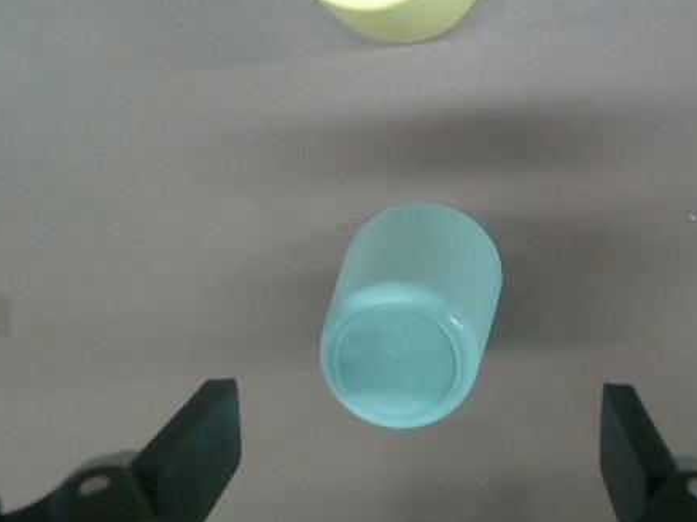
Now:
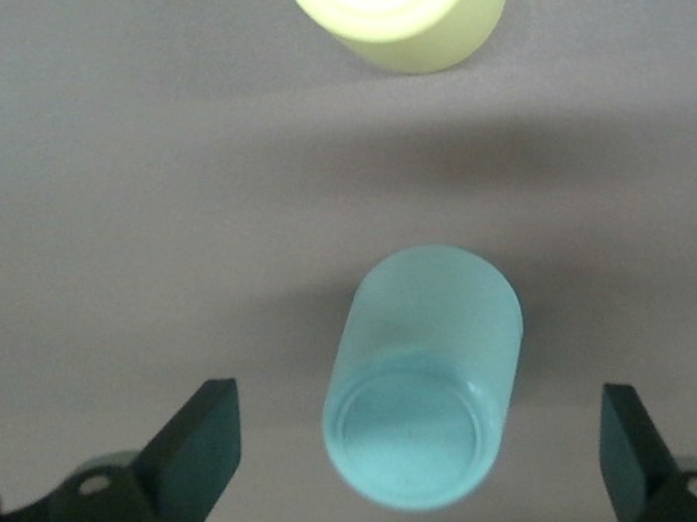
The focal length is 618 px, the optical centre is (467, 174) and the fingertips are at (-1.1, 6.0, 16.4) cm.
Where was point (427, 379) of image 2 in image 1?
[413, 313]
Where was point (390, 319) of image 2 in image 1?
[380, 263]
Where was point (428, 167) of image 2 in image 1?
[415, 138]
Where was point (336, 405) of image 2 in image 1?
[332, 336]
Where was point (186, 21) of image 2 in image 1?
out of view
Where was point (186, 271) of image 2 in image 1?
[192, 228]
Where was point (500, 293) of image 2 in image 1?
[481, 244]
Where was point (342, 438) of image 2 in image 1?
[338, 365]
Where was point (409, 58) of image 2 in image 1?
[395, 28]
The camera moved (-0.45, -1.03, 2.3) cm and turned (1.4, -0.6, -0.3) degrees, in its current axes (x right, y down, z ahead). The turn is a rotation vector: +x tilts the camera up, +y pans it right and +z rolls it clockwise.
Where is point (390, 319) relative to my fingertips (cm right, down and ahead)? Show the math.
Same point in image 1: (380, 263)
Lens distortion: small
Without the rotation = (380, 263) rotated by (-1.4, 0.6, 0.3) degrees = (386, 278)
Parallax in y = 278 − 319 = -41 px
Pixels from centre = 278 − 174 = 104 px
Depth = (focal length × move down − pixels from centre × move ahead) / parallax = (618 × (-1.03) − 104 × 2.3) / (-41) = (-636.54 − 239.2) / (-41) = -875.74 / (-41) = 21.4 cm
Right of the camera = (x − centre x) × depth / focal length = (390 − 467) × 21.4 / 618 = -2.7 cm
Down from the camera = (y − centre y) × depth / focal length = (319 − 174) × 21.4 / 618 = 5.0 cm
From the fingertips = (right, down, depth) − fingertips = (-2.7, 5.0, 21.4) − (-1.1, 6.0, 16.4) = (-1.6, -1.0, 5.0) cm
Between the fingers? no
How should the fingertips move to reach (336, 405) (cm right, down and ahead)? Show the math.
Same point in image 1: (332, 336)
Lens distortion: small
Without the rotation = (332, 336) rotated by (-1.4, 0.6, 0.3) degrees = (337, 351)
Parallax in y = 351 − 405 = -54 px
Pixels from centre = 351 − 174 = 177 px
Depth = (focal length × move down − pixels from centre × move ahead) / parallax = (618 × (-1.03) − 177 × 2.3) / (-54) = (-636.54 − 407.1) / (-54) = -1043.64 / (-54) = 19.3 cm
Right of the camera = (x − centre x) × depth / focal length = (336 − 467) × 19.3 / 618 = -4.1 cm
Down from the camera = (y − centre y) × depth / focal length = (405 − 174) × 19.3 / 618 = 7.2 cm
From the fingertips = (right, down, depth) − fingertips = (-4.1, 7.2, 19.3) − (-1.1, 6.0, 16.4) = (-3.0, 1.2, 2.9) cm
Between the fingers? no
